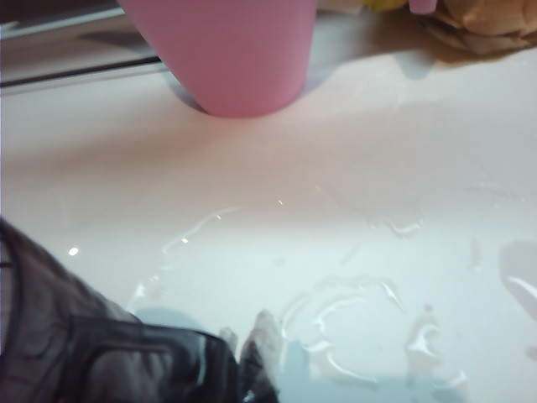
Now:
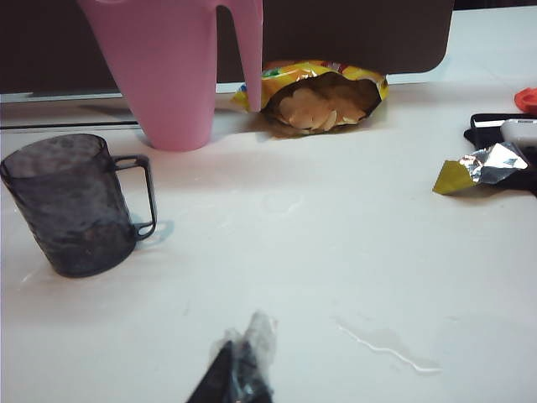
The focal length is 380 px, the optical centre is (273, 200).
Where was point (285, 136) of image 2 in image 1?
[466, 57]
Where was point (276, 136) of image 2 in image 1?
[444, 59]
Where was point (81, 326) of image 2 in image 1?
out of view
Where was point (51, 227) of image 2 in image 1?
out of view
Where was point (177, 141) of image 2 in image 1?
[248, 99]
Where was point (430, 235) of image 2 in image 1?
out of view
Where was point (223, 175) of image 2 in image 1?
[363, 176]
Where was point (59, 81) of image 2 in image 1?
[44, 0]
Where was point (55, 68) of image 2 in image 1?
out of view
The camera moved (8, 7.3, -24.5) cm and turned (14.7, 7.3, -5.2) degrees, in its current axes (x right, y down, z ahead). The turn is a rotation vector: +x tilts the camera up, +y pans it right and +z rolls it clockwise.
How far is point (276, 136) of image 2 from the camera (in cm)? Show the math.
Match in image 1: (444, 59)
Lens distortion: small
With the camera's turn undone = (444, 59) rotated by (-14.7, -7.3, 5.2) degrees = (388, 178)
Shift in x = 388 - 276 = 112 px
Pixels from centre = 388 - 273 = 115 px
Depth = (focal length * move right - pixels from centre * move ahead) / shift = (380 * 8 - 115 * (-24.5)) / 112 = (3040 - (-2817.5)) / 112 = 5857.5 / 112 = 52.3 cm
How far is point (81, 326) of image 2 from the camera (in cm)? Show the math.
Match in image 1: out of view, so can't triangulate
Estimated depth: about 27.8 cm
